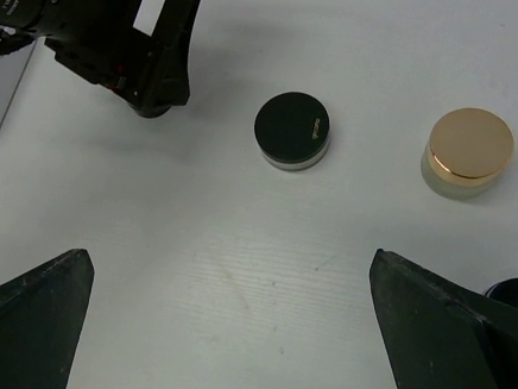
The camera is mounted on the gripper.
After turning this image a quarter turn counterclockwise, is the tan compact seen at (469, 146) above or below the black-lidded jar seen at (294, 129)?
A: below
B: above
B: above
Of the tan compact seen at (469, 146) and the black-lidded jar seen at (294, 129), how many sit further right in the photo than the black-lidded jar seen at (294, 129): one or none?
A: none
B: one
B: one
